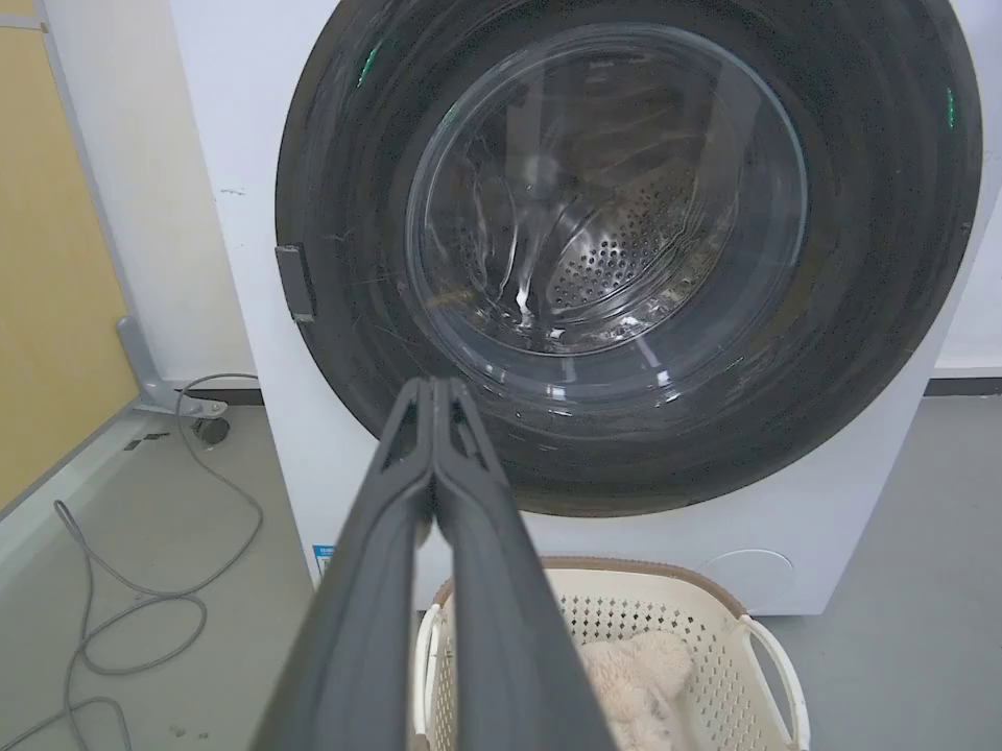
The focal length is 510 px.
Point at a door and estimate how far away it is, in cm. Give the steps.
Pixel: (879, 314)
Edge pixels: (278, 258), (960, 258)
Size in pixels = 960 - 278 = 682 px
Real size ≈ 48.7 cm
Distance from the camera = focal length * real size / size in pixels = 510 * 48.7 / 682 = 36.4 cm
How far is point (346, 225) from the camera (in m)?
0.39
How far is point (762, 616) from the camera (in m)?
0.61
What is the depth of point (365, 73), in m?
0.34
